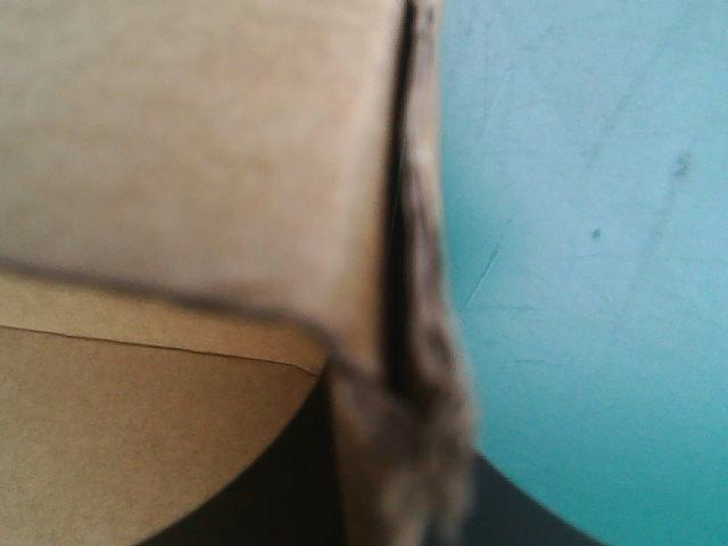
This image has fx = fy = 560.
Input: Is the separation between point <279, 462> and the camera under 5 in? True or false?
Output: true
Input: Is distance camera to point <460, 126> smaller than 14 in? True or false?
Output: true
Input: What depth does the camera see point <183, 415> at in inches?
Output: roughly 8.0 in
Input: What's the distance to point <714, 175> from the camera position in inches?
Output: roughly 8.0 in
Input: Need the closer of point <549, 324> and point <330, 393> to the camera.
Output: point <330, 393>
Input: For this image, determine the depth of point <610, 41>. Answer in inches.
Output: roughly 7.8 in
